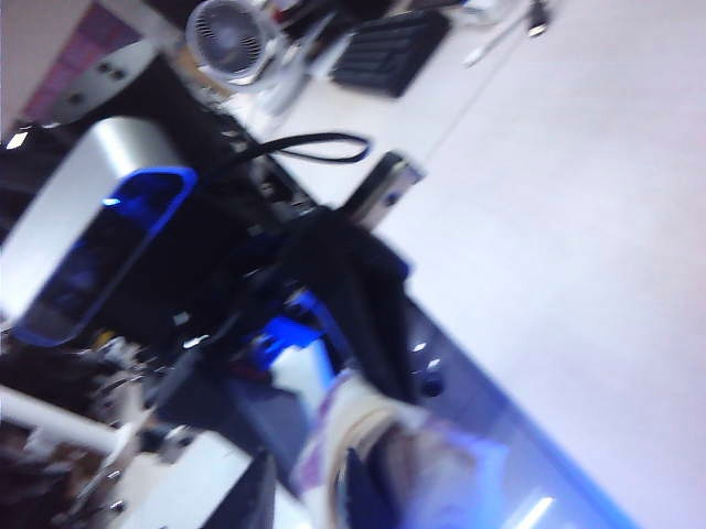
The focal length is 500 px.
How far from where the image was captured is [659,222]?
1.000ft

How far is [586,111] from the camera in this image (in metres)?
0.411

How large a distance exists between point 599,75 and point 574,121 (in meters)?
0.048

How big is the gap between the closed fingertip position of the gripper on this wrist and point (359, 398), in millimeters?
40

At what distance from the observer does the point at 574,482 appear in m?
0.261

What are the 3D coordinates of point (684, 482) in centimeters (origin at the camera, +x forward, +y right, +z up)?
(22.4, 14.6, -9.8)

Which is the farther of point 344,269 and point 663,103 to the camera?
point 663,103

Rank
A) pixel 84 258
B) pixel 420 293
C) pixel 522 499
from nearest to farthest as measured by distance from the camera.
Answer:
pixel 84 258
pixel 522 499
pixel 420 293

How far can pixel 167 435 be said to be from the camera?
0.729ft

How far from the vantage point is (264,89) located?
135.0cm

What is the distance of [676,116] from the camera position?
0.337 metres

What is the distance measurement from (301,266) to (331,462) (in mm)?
77

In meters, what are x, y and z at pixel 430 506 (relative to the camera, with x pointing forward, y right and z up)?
(0.105, 0.015, -0.051)

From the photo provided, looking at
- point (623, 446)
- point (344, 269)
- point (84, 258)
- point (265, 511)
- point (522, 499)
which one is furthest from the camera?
point (522, 499)

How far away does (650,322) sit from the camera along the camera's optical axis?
0.276 m

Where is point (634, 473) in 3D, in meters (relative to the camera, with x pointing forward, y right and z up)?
(0.242, 0.132, -0.101)

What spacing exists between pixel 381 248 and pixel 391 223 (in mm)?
365

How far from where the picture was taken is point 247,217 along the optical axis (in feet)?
0.675

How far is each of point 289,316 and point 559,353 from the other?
183 millimetres

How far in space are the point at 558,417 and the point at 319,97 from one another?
0.994 meters

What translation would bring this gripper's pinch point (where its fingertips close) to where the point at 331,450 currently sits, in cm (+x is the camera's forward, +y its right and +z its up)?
(3.0, 0.2, -1.0)

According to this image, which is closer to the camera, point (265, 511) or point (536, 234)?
point (265, 511)

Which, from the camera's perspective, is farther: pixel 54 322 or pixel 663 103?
pixel 663 103

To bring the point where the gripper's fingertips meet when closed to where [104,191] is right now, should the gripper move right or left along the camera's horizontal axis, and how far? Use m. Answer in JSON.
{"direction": "left", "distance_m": 0.061}

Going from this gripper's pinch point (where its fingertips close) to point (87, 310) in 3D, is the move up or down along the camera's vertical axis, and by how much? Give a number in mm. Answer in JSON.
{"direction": "up", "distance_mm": 22}

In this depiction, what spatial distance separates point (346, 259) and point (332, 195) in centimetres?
56.6

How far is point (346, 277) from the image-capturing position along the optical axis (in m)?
0.176
